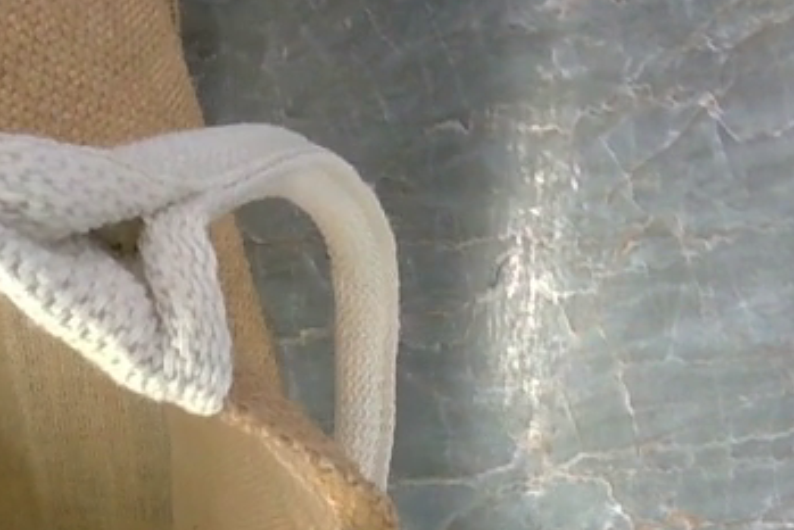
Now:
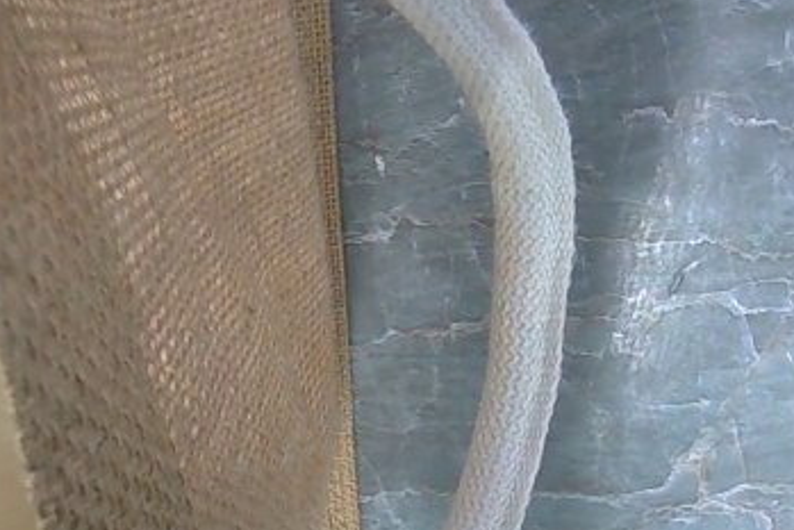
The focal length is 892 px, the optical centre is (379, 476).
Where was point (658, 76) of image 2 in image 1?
[451, 94]
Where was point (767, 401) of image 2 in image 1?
[589, 375]
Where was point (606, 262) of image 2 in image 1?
[430, 262]
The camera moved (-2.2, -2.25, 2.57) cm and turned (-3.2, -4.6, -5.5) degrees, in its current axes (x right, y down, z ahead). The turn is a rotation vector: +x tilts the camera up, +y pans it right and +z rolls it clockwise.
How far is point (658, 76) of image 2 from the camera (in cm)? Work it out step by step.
In image 1: (451, 94)
Lens distortion: small
Corrected for the turn = (451, 94) rotated by (3.2, 4.6, 5.5) degrees = (567, 41)
Parallax in x = 567 − 658 = -91 px
Pixels from centre = 567 − 379 = 188 px
Depth = (focal length × move right − pixels from centre × move ahead) ÷ parallax = (892 × (-2.2) − 188 × 2.57) ÷ (-91) = (-1962.4 − 483.16) ÷ (-91) = -2445.56 ÷ (-91) = 26.9 cm
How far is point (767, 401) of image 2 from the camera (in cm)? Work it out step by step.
In image 1: (589, 375)
Lens distortion: small
Corrected for the turn = (589, 375) rotated by (3.2, 4.6, 5.5) degrees = (680, 346)
Parallax in x = 680 − 767 = -87 px
Pixels from centre = 680 − 379 = 301 px
Depth = (focal length × move right − pixels from centre × move ahead) ÷ parallax = (892 × (-2.2) − 301 × 2.57) ÷ (-87) = (-1962.4 − 773.57) ÷ (-87) = -2735.97 ÷ (-87) = 31.4 cm
